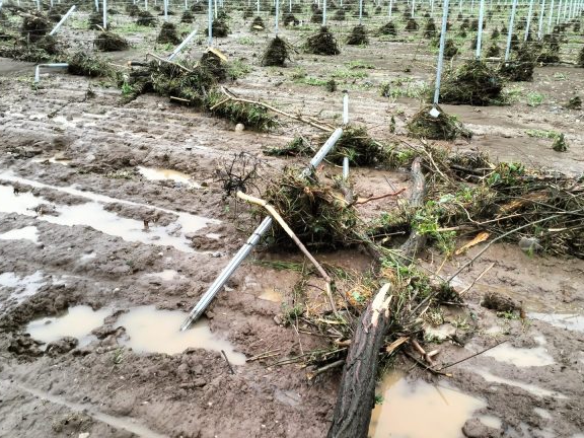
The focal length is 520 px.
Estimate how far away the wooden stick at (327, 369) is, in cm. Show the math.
Edges: (307, 377), (344, 359)
True size ≈ 27.2 cm
Size in pixels = sqrt((344 - 307)^2 + (377 - 359)^2) = 41 px
Distance = focal length * true size / size in pixels = 520 * 27.2 / 41 = 345.0 cm
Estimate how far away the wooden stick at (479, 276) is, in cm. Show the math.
Edges: (460, 294), (495, 262)
True size ≈ 42.0 cm
Size in pixels = sqrt((495 - 460)^2 + (294 - 262)^2) = 47 px
Distance = focal length * true size / size in pixels = 520 * 42.0 / 47 = 464.7 cm
